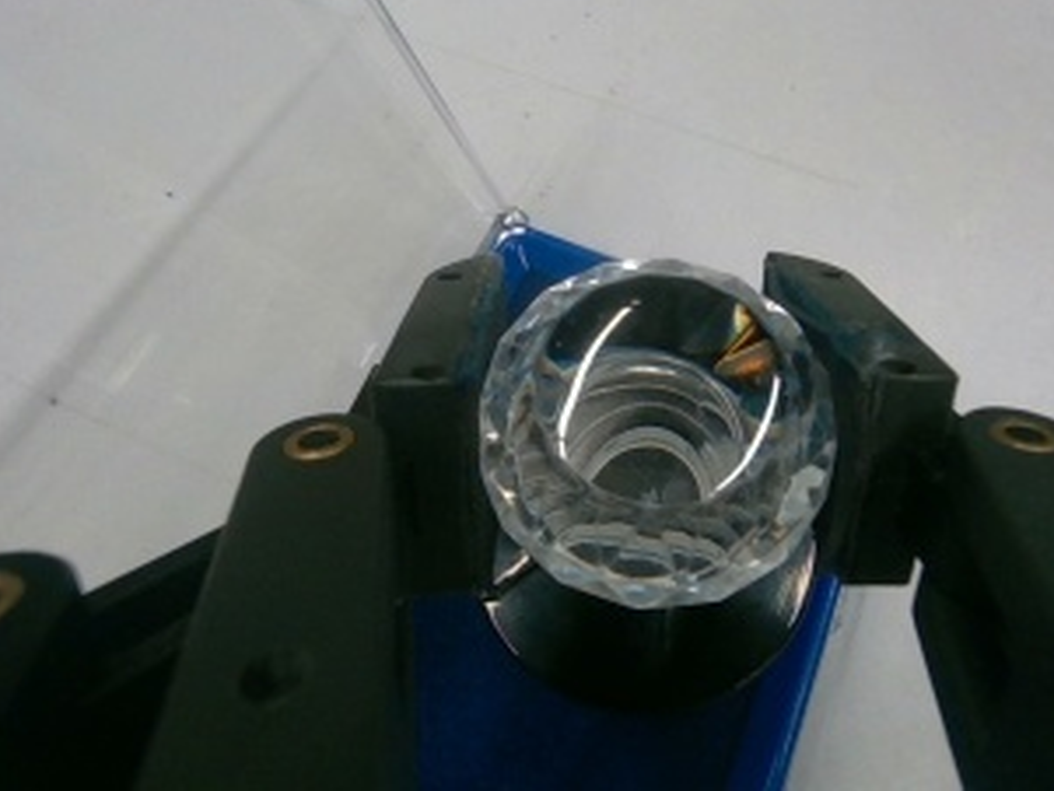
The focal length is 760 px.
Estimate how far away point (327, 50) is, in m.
0.196
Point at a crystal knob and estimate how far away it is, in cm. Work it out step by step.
Pixel: (660, 446)
Edge pixels: (656, 264), (656, 607)
Apparent span = 607 - 264 = 343 px
Actual span ≈ 4.3 cm
Depth = focal length × actual span / apparent span = 760 × 4.3 / 343 = 9.5 cm
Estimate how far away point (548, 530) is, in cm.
8.7
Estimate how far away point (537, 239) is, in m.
0.150
